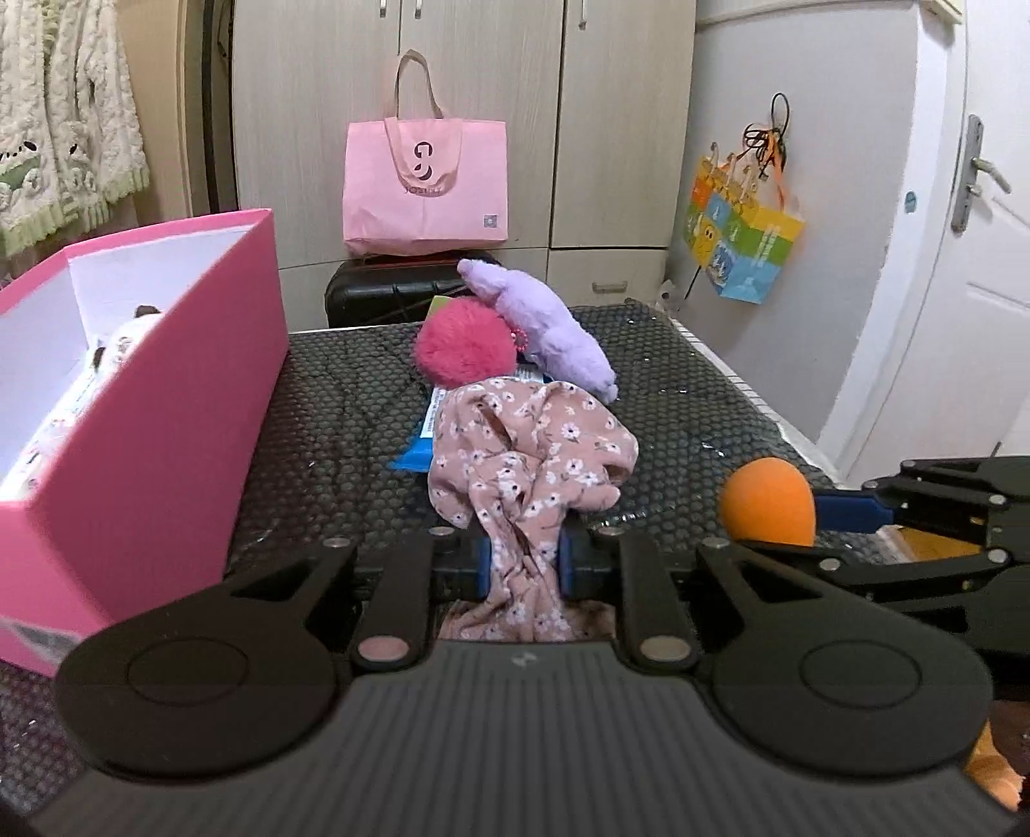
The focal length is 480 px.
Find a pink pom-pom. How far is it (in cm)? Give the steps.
Location: (464, 344)
Edges: (415, 344), (515, 340)
Apparent size = sqrt((515 - 415)**2 + (344 - 340)**2) = 100 px
Actual size ~ 5.7 cm
Distance = focal length * actual size / apparent size = 480 * 5.7 / 100 = 27.4 cm
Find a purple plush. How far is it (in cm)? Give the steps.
Location: (548, 316)
Edges: (486, 262), (609, 404)
Apparent size = sqrt((609 - 486)**2 + (404 - 262)**2) = 188 px
Actual size ~ 11.2 cm
Distance = focal length * actual size / apparent size = 480 * 11.2 / 188 = 28.6 cm
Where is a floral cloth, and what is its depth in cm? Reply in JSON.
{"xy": [528, 451], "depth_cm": 14.8}
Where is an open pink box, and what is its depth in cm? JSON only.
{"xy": [192, 400], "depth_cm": 16.3}
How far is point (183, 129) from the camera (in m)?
0.763
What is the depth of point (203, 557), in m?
0.155
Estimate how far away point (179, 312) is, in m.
0.149
